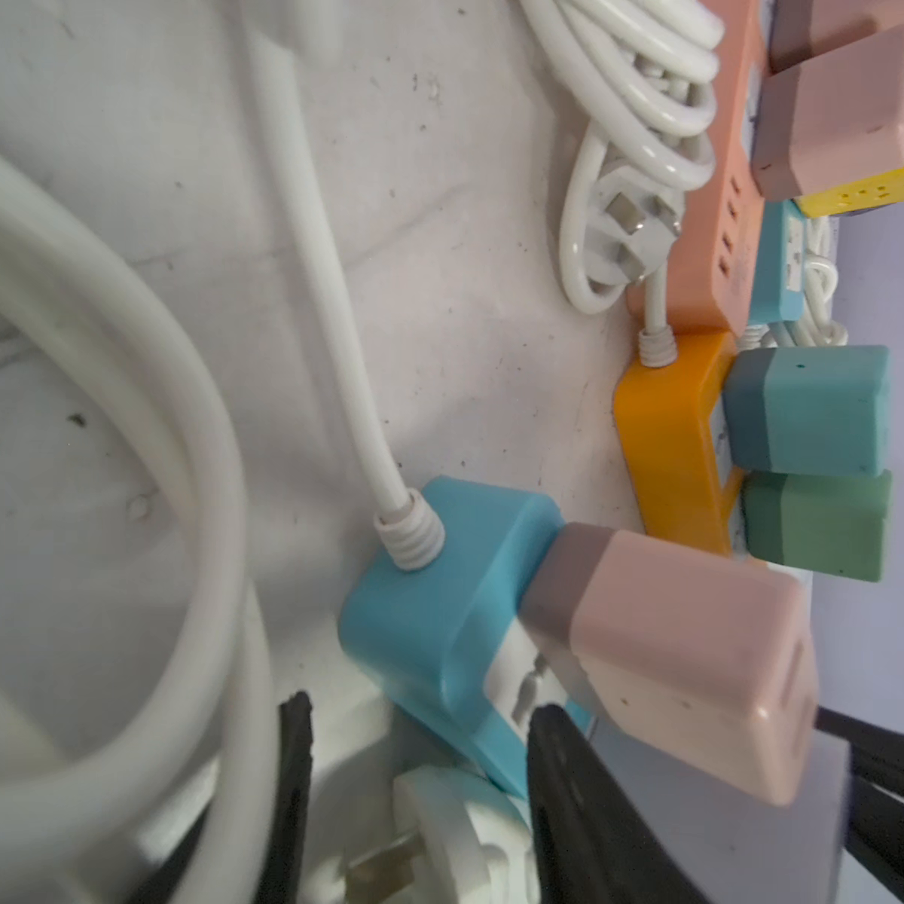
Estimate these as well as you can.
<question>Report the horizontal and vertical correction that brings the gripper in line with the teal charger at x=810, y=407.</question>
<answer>Right: 13.5cm, then up: 1.9cm.</answer>
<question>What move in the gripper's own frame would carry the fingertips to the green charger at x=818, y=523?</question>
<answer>Right: 15.6cm, then down: 3.0cm, then forward: 10.5cm.</answer>
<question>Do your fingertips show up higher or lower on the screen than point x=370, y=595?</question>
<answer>Lower.</answer>
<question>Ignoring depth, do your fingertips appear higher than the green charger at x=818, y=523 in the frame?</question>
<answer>No.</answer>
